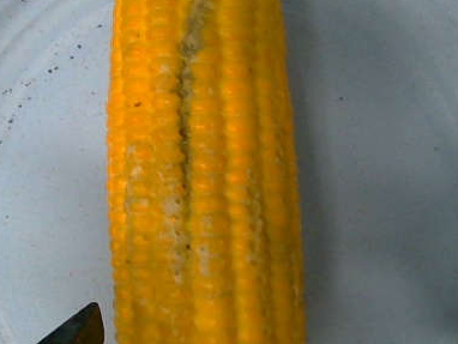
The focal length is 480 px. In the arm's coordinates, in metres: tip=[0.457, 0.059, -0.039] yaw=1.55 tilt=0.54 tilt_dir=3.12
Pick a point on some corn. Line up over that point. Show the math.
Corn: pixel (208, 251)
Where the gripper would land: (288, 312)
Offset right in the image: about -0.017 m
Offset up in the image: about 0.014 m
Image right, in the arm's axes = (cos(yaw), sin(yaw)) = (cos(1.55), sin(1.55)) = (0.021, 1.000)
Image up, in the arm's axes = (-sin(yaw), cos(yaw)) = (-1.000, 0.021)
Move = offset right * image right + offset up * image up = -0.017 * (0.021, 1.000) + 0.014 * (-1.000, 0.021) = (-0.014, -0.017) m
Goal = tip + move = (0.457, 0.059) + (-0.014, -0.017) = (0.443, 0.042) m
Length of the move = sqrt((-0.014)^2 + (-0.017)^2) = 0.022 m
Lined up to begin with (within 0.02 m)? 0.022 >= 0.02, so no
